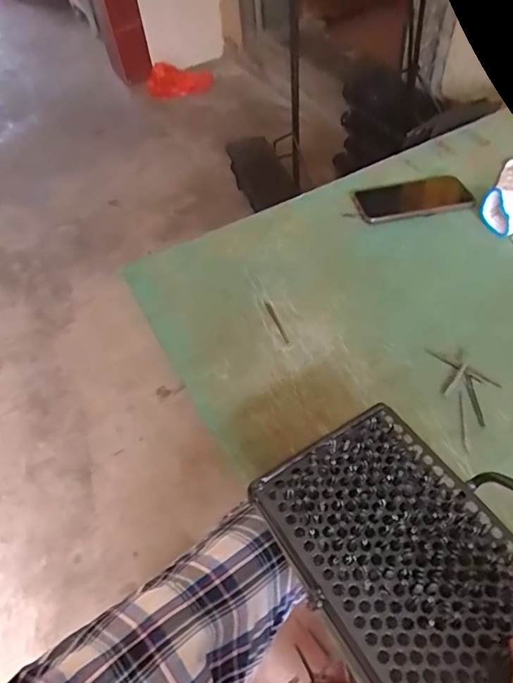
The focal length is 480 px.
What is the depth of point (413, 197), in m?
0.703
